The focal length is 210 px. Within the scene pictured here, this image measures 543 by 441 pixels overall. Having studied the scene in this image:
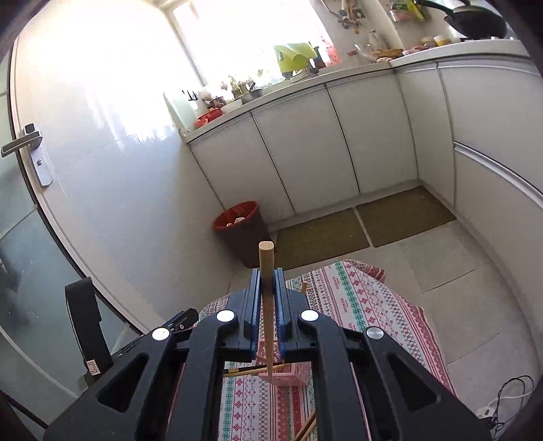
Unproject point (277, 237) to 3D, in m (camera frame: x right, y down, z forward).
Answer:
(0.060, 0.081, 1.294)

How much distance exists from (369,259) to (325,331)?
887 millimetres

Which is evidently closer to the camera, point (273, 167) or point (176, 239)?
point (176, 239)

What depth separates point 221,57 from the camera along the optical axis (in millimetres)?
1278

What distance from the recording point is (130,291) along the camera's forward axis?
17.16 inches

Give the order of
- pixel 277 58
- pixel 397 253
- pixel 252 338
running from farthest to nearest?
pixel 277 58 > pixel 397 253 > pixel 252 338

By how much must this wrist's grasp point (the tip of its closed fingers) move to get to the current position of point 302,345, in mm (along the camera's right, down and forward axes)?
(11, 7, -64)

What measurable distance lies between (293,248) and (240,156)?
0.577 metres

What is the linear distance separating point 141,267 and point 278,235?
0.851 meters

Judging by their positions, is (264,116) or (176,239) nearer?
(176,239)

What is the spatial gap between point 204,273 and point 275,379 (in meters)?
0.715

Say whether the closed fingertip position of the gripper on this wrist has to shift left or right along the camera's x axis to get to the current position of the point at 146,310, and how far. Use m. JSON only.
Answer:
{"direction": "left", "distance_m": 0.329}

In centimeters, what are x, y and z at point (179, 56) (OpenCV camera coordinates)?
(-69.9, -133.0, 114.1)

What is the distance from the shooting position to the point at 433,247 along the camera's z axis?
69.1 centimetres

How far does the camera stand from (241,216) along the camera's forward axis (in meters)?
1.189

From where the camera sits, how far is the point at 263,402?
0.308 metres

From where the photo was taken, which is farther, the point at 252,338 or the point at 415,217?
the point at 415,217

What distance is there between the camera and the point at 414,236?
800 millimetres

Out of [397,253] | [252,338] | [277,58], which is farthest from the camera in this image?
[277,58]

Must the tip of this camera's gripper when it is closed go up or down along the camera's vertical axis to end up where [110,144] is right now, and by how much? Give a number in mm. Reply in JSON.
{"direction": "up", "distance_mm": 332}

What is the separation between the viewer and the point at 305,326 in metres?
0.073

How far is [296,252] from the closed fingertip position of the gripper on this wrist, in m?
0.990

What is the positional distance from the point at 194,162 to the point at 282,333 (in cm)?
117.7

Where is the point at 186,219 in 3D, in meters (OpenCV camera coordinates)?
(-0.377, -0.019, 0.919)

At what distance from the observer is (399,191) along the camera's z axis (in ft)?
3.539

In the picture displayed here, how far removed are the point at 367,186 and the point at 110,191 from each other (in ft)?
4.029

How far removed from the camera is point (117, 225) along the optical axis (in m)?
0.560
